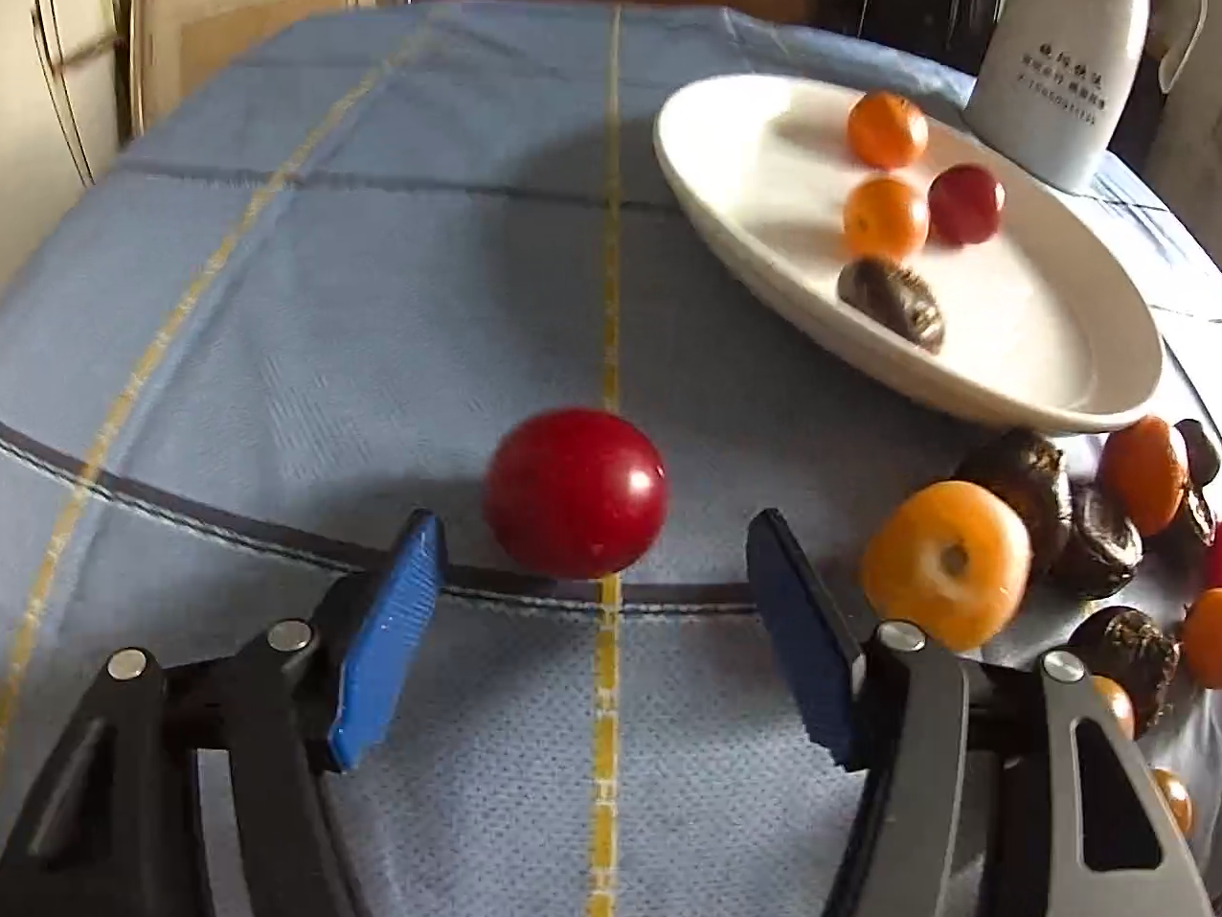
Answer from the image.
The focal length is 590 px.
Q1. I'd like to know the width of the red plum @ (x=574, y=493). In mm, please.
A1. 39 millimeters

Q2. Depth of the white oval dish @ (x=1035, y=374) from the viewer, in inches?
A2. 7.4 inches

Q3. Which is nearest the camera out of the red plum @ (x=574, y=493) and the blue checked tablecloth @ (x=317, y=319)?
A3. the red plum

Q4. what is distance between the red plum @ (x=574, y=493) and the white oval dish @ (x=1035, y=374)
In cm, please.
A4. 19.7 centimeters

